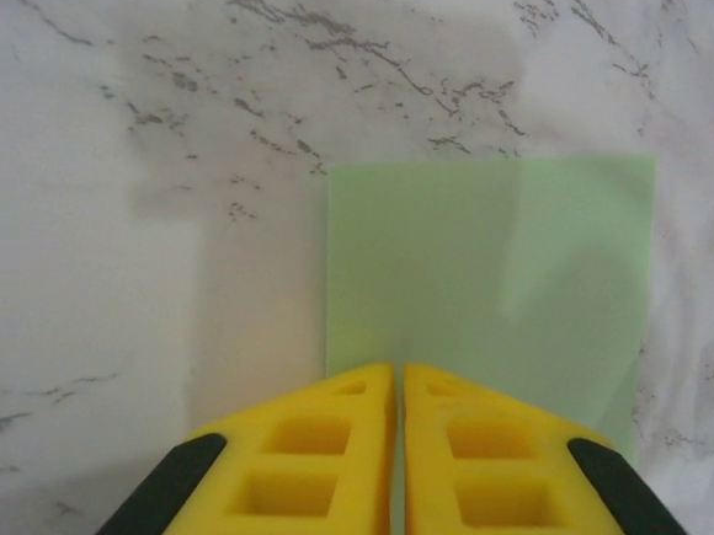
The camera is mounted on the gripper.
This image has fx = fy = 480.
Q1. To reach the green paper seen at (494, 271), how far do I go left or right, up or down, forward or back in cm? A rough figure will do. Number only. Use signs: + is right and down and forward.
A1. (2, -1, 2)

